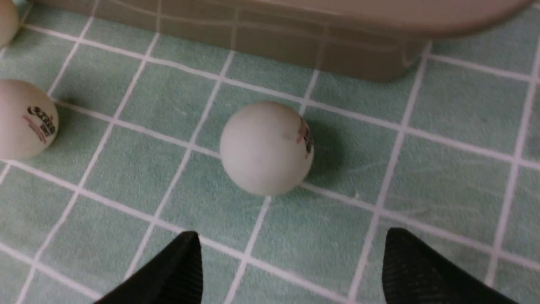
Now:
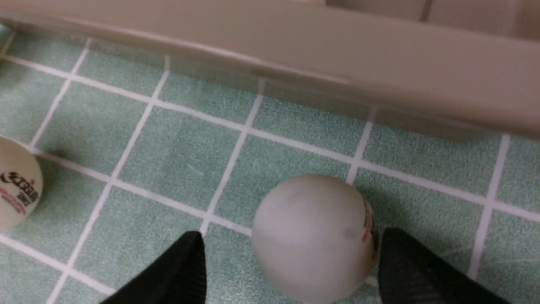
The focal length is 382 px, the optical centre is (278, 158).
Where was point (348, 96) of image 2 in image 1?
moved
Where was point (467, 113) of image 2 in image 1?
moved
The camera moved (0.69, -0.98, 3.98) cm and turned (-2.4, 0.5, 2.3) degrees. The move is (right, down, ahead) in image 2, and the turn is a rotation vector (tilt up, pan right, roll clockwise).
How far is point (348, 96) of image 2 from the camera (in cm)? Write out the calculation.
Same point in image 1: it moved, so can't triangulate
Depth ≈ 6.0 cm
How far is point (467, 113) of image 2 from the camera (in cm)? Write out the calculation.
Same point in image 1: it moved, so can't triangulate
Depth ≈ 5.4 cm
